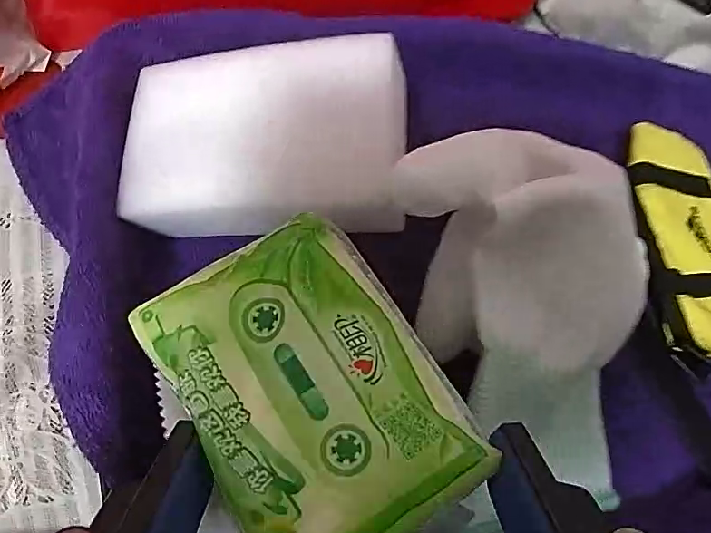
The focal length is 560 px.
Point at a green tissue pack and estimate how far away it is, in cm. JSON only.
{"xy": [336, 436], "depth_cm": 10.2}
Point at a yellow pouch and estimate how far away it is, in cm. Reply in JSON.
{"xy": [709, 293], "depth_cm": 18.9}
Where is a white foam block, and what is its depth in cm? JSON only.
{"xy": [240, 141], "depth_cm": 14.4}
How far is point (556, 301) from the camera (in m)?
0.141
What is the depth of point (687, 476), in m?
0.181
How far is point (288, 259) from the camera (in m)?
0.118
